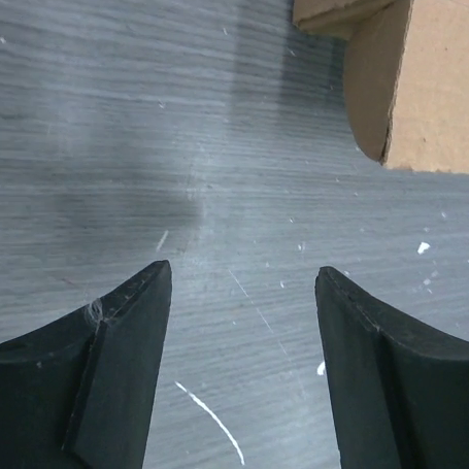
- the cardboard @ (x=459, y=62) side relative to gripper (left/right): right
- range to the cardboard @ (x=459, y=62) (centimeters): 15.1
